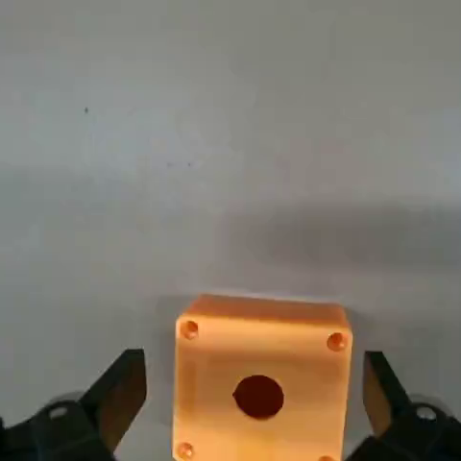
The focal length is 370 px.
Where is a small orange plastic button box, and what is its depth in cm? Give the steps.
Location: (262, 367)
Opposite edges: (175, 377), (348, 383)
Size in pixels = √((348 - 175)² + (383 - 377)²) = 173 px
Actual size ≈ 7.5 cm
Distance from the camera = focal length · actual size / size in pixels = 370 · 7.5 / 173 = 16.0 cm
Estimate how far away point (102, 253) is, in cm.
18.9
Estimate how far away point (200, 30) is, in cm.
17.5
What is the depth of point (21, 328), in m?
0.196
